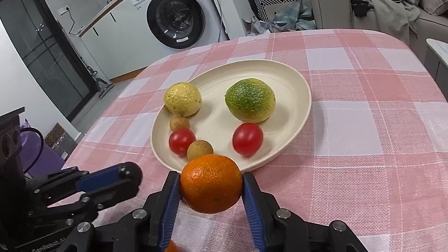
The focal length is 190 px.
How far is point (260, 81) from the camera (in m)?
0.186
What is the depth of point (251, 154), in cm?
17.4
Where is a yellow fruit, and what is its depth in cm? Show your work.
Location: (183, 97)
Opposite edges: (170, 86), (195, 112)
Apparent span = sqrt((195 - 170)^2 + (112 - 86)^2) = 36 px
Real span: about 4.8 cm
Depth = focal length * real span / apparent span = 190 * 4.8 / 36 = 25.3 cm
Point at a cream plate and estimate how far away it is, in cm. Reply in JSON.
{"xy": [212, 124], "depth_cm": 23.7}
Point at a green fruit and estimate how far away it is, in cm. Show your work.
Location: (251, 100)
Opposite edges: (231, 113), (270, 88)
Apparent span = sqrt((270 - 231)^2 + (113 - 88)^2) = 46 px
Real span: about 4.7 cm
Depth = focal length * real span / apparent span = 190 * 4.7 / 46 = 19.4 cm
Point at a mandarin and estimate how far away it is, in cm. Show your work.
Location: (211, 179)
Opposite edges: (180, 183), (242, 183)
Apparent span = 242 - 180 = 62 px
Real span: about 3.7 cm
Depth = focal length * real span / apparent span = 190 * 3.7 / 62 = 11.3 cm
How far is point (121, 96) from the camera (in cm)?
46.1
